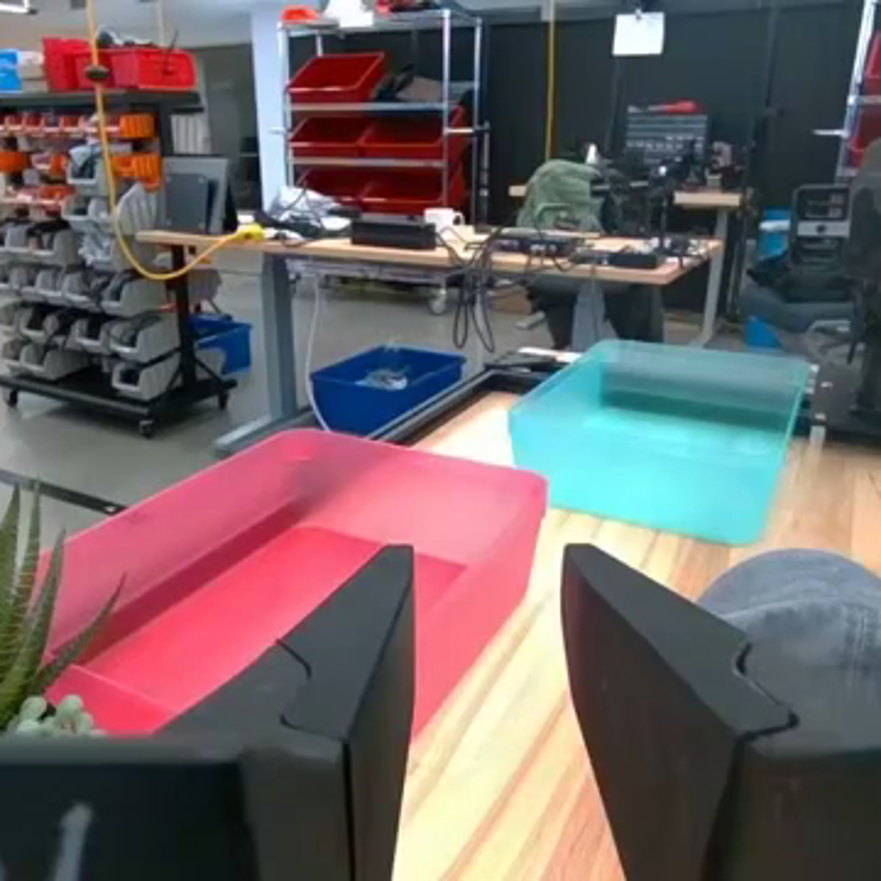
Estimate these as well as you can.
If the teal bin near 595,436 were picked up and set down at the pink bin near 236,549, which way would it have moved across the image: left or right?
=> left
Can you tell me whether moving the gripper 0.25 m forward would bring its fingertips beyond the teal bin near 595,436? Answer yes or no.
=> no
